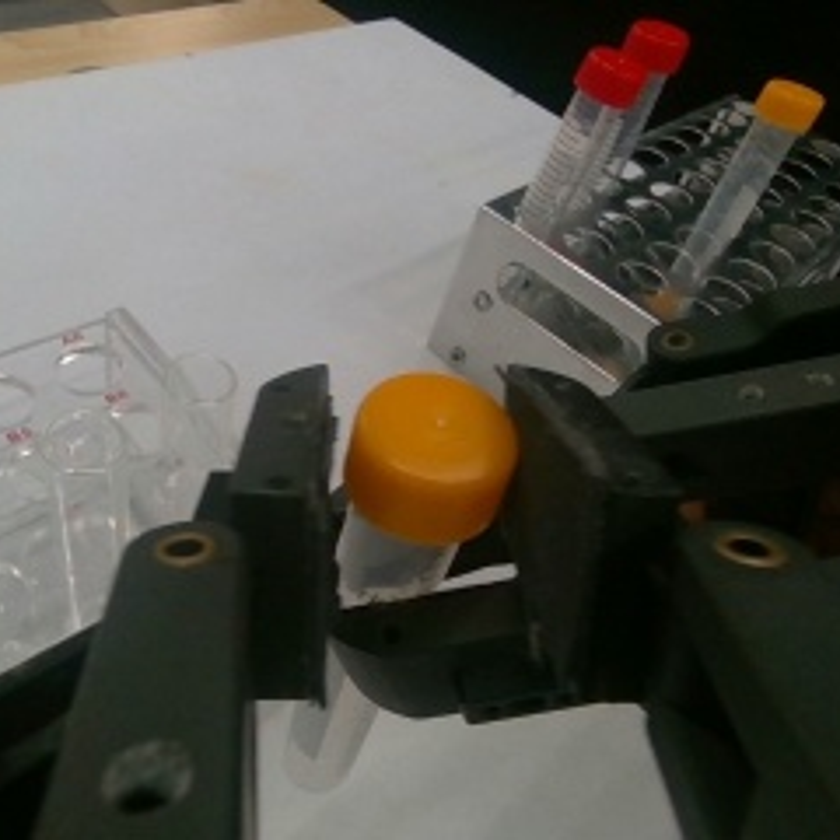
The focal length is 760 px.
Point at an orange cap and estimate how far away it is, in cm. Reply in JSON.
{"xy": [428, 463], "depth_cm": 9.4}
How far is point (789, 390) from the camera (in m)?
0.120
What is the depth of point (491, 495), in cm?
9.7
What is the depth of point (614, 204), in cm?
30.2
